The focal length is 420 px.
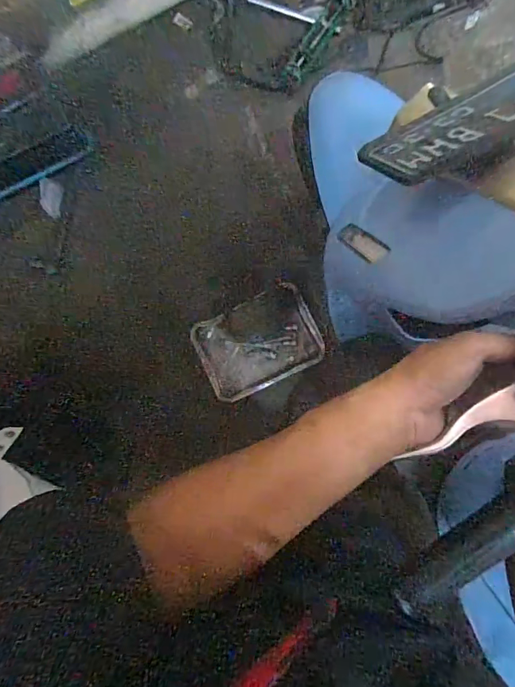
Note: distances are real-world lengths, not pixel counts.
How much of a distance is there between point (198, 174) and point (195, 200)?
0.08 meters

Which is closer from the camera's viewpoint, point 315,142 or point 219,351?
point 315,142

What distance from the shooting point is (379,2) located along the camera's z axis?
3.790 ft

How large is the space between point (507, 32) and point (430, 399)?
4.463 feet

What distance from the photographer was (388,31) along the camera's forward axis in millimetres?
1175

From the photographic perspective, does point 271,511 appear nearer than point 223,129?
Yes

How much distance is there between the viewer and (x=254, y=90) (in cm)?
121.9

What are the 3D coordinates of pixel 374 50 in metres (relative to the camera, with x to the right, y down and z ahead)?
(0.327, -0.821, 1.190)

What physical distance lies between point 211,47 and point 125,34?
9.43 inches

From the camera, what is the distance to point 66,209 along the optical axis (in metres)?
1.23

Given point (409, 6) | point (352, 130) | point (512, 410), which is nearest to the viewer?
point (512, 410)

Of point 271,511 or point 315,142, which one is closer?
point 271,511

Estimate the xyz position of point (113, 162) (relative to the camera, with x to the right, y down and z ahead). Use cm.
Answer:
(-43.0, -54.1, 126.4)

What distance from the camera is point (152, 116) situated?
1.27 metres

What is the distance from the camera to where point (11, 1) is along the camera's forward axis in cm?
103.4

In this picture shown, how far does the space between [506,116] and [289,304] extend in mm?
820

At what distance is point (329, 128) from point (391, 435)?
64.7cm

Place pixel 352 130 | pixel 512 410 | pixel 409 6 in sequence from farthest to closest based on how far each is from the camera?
pixel 409 6 > pixel 352 130 > pixel 512 410

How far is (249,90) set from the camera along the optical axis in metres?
1.22

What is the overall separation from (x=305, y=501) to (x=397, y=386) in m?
0.11

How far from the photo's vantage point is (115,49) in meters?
1.20

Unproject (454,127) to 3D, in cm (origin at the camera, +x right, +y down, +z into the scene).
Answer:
(21.7, -23.8, 46.7)

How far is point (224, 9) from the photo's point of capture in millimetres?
1175
